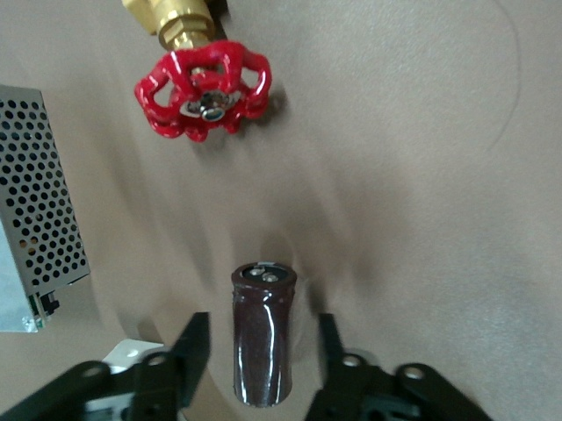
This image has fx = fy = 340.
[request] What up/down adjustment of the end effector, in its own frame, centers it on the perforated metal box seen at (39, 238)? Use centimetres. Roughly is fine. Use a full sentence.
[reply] For the arm to point straight at the perforated metal box seen at (39, 238), its up/down shift in the gripper's frame is 5 centimetres up.
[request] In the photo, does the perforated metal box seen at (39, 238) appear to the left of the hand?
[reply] Yep.
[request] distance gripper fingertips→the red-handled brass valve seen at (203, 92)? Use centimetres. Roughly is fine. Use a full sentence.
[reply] The separation between the fingertips and the red-handled brass valve seen at (203, 92) measures 12 centimetres.
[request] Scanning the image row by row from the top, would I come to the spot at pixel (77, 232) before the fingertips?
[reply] Yep.
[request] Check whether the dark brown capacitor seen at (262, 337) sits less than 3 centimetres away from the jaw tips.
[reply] Yep.
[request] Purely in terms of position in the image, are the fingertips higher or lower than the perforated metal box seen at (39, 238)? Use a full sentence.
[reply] In the image, the fingertips appear lower than the perforated metal box seen at (39, 238).
